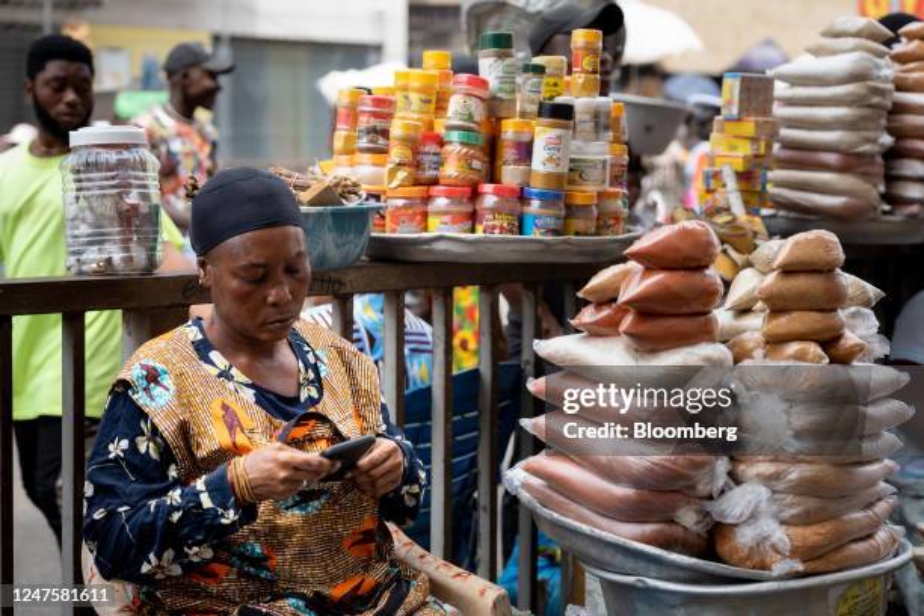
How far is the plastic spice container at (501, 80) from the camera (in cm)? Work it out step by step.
Opposite edges: (498, 31), (498, 118)
Actual span ≈ 23.4 cm
Span in the image = 118 - 31 = 87 px
Focal length ≈ 1200 px
Depth = focal length × actual span / span in the image = 1200 × 23.4 / 87 = 322.8 cm
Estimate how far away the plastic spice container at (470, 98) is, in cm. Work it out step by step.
Opposite edges: (468, 73), (468, 125)
Actual span ≈ 13.3 cm
Span in the image = 125 - 73 = 52 px
Depth = focal length × actual span / span in the image = 1200 × 13.3 / 52 = 306.9 cm
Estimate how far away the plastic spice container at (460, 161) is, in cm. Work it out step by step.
Opposite edges: (463, 129), (463, 186)
Actual span ≈ 14.9 cm
Span in the image = 186 - 129 = 57 px
Depth = focal length × actual span / span in the image = 1200 × 14.9 / 57 = 313.7 cm
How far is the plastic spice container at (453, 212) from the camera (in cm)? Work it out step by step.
Opposite edges: (450, 185), (450, 232)
Actual span ≈ 12.2 cm
Span in the image = 232 - 185 = 47 px
Depth = focal length × actual span / span in the image = 1200 × 12.2 / 47 = 311.5 cm
